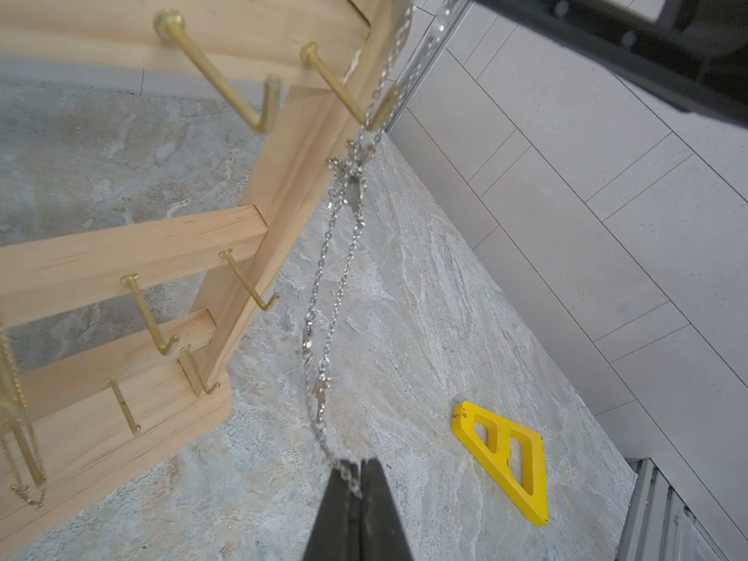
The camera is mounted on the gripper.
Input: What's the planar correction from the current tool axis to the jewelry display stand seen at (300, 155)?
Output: The gripper should go 0.025 m to the left and 0.057 m up.
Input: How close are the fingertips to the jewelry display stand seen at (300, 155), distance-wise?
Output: That's about 0.107 m.
